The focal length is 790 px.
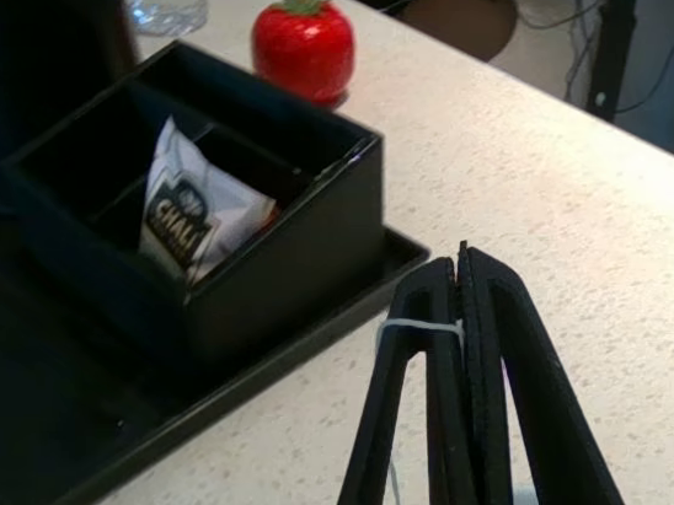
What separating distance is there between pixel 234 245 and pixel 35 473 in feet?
0.427

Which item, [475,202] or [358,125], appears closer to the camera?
[358,125]

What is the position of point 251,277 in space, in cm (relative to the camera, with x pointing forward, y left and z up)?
(35.4, 3.6, -1.1)

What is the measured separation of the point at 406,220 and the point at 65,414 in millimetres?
223

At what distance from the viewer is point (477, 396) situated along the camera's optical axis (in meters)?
0.094

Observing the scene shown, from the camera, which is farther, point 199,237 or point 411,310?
point 199,237

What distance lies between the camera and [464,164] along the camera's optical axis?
53.4cm

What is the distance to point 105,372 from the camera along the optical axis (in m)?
0.391

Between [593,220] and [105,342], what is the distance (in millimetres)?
288

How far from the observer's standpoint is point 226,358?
0.369 metres

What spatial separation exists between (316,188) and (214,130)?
0.077 meters

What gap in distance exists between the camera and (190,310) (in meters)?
0.340

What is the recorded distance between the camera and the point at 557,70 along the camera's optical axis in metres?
1.745

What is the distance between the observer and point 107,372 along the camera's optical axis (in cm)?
39.1

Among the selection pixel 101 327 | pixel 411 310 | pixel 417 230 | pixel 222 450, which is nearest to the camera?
pixel 411 310

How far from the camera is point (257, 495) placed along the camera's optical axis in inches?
13.21

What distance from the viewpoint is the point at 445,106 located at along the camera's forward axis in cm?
59.8

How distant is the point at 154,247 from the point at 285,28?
0.827 ft

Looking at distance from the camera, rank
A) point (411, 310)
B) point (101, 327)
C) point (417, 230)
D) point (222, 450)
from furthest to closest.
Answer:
point (417, 230)
point (101, 327)
point (222, 450)
point (411, 310)

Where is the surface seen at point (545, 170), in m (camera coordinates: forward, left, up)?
(0.524, -0.139, 0.055)

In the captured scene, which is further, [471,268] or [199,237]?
[199,237]

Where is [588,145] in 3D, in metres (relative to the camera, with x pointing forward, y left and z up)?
(0.548, -0.175, 0.074)
